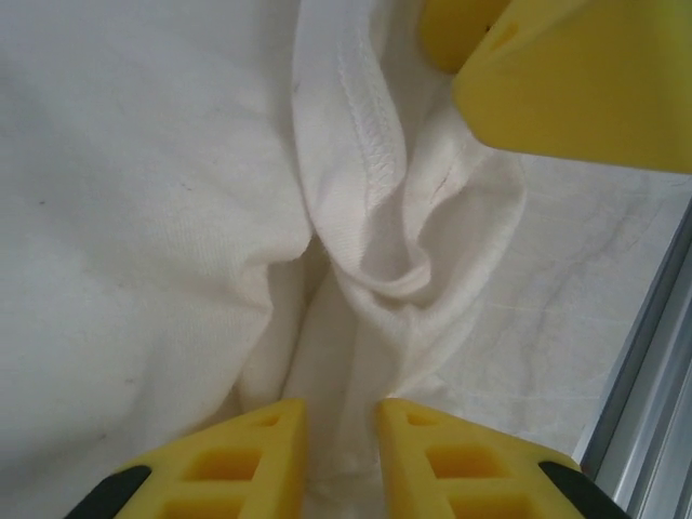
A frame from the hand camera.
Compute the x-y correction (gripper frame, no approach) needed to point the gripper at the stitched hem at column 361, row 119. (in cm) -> 0.4 cm to the right / 6.0 cm up
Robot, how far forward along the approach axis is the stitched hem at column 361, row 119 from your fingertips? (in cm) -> around 2.2 cm
